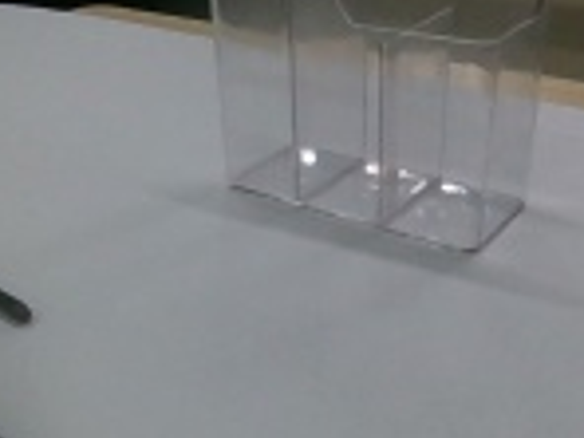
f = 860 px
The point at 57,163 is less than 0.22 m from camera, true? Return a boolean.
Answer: False
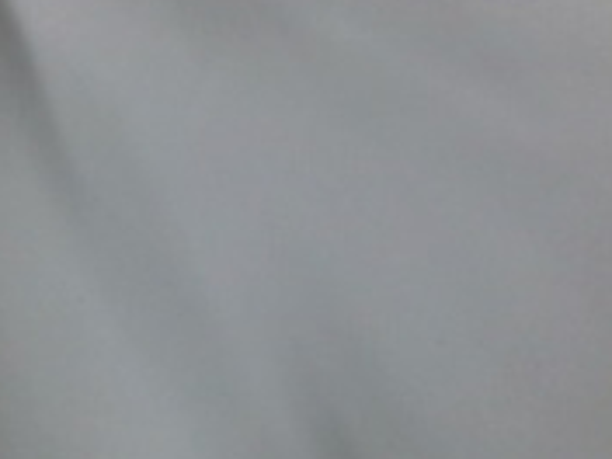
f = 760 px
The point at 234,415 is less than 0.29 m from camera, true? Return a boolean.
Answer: True
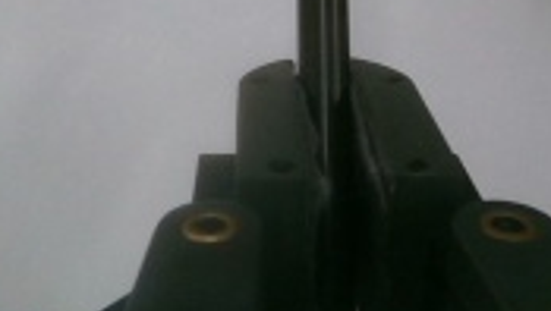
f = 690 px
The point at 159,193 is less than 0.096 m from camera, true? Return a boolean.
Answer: False
